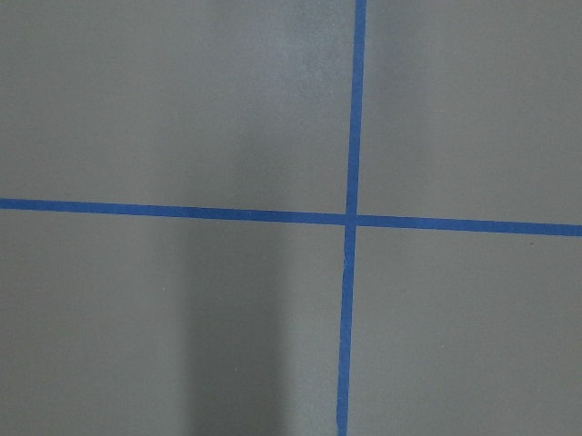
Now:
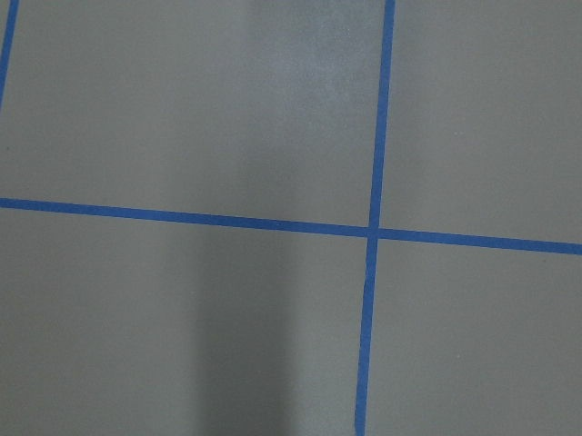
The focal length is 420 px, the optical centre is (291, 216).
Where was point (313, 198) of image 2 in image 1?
[286, 185]
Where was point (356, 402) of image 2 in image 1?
[338, 397]
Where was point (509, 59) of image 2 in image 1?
[492, 29]
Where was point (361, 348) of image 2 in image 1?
[341, 341]
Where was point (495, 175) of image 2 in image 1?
[478, 154]
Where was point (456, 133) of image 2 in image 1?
[437, 111]
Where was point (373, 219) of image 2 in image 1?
[350, 205]
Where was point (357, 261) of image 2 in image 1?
[335, 250]
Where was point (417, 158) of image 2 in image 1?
[396, 139]
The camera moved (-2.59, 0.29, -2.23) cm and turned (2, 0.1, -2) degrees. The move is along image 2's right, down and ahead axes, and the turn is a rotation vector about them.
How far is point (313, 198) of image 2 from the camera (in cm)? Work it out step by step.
Same point in image 1: (286, 185)
Lens distortion: small
With the camera's turn undone = (286, 185) rotated by (-2, -0.1, 2) degrees = (286, 200)
Disparity in x = 286 - 313 = -27 px
Pixels from centre = 286 - 291 = -5 px
Depth = (focal length * move right - pixels from centre * move ahead) / disparity = (420 * (-2.59) - (-5) * (-2.23)) / (-27) = (-1087.8 - 11.15) / (-27) = -1098.95 / (-27) = 40.7 cm
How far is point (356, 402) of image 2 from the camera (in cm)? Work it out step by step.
Same point in image 1: (338, 397)
Lens distortion: small
With the camera's turn undone = (338, 397) rotated by (-2, -0.1, 2) degrees = (331, 416)
Disparity in x = 331 - 356 = -25 px
Pixels from centre = 331 - 291 = 40 px
Depth = (focal length * move right - pixels from centre * move ahead) / disparity = (420 * (-2.59) - 40 * (-2.23)) / (-25) = (-1087.8 - (-89.2)) / (-25) = -998.6 / (-25) = 39.9 cm
